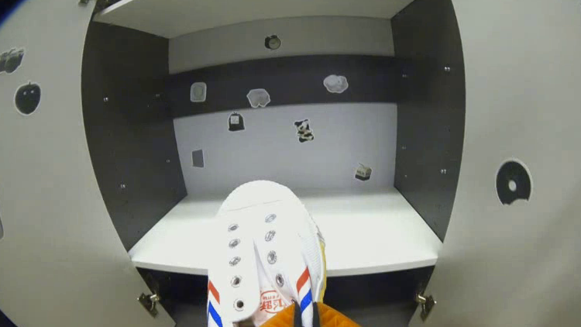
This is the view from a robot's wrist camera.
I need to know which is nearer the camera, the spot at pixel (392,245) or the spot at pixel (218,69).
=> the spot at pixel (392,245)
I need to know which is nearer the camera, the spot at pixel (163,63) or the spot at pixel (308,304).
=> the spot at pixel (308,304)
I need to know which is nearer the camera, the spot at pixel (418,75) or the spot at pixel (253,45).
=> the spot at pixel (418,75)
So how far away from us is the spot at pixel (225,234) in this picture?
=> 15.9 centimetres
